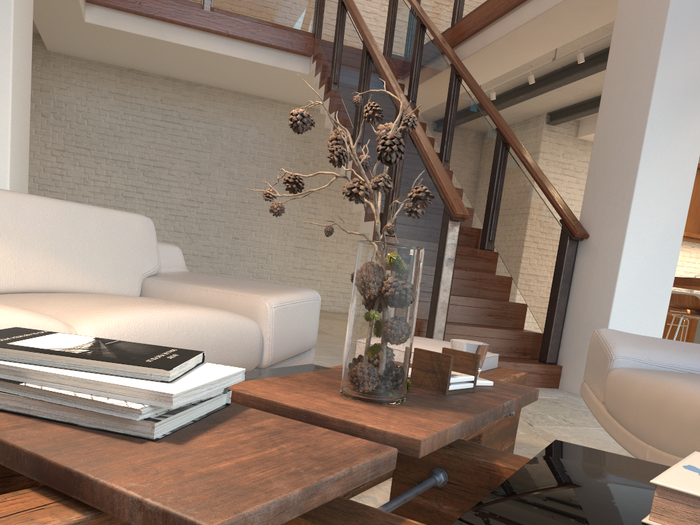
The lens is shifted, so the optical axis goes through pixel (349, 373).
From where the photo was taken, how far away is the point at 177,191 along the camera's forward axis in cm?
816

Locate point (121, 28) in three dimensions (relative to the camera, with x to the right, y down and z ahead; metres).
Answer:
(-2.44, -3.69, 6.36)

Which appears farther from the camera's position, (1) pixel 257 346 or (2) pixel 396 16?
(2) pixel 396 16

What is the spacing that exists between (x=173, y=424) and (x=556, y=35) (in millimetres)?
5764

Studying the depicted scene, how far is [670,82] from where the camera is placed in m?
3.49

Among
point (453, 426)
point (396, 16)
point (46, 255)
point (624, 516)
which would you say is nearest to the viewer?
point (624, 516)

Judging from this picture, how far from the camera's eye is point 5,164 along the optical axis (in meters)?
2.50

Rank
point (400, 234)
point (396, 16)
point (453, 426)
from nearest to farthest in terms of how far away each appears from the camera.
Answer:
point (453, 426), point (400, 234), point (396, 16)

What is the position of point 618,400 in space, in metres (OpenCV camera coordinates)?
(0.81, 0.08, 1.79)

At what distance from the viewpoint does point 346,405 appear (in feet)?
3.32

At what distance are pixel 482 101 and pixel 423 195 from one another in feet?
15.6

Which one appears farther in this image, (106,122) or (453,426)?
(106,122)

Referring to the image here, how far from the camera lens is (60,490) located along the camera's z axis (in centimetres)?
59

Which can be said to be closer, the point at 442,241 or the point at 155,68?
the point at 442,241

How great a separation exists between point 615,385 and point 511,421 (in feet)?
1.07

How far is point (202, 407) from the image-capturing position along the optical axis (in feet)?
2.70

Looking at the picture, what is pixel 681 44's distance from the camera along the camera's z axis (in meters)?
3.46

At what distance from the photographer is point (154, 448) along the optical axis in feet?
2.21

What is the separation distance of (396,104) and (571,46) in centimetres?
254

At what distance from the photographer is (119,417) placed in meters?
0.69

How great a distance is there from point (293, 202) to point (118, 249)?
653 centimetres

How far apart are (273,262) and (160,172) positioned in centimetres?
193

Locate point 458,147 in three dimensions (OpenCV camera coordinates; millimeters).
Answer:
(998, -2083, 5487)
